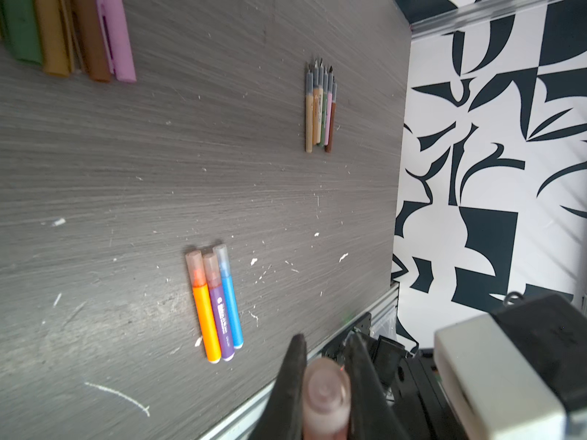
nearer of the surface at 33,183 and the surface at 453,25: the surface at 33,183
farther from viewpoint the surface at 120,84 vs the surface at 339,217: the surface at 339,217
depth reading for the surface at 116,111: 227 mm
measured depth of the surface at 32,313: 214 mm
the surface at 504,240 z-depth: 579 mm
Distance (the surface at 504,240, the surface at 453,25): 563 mm
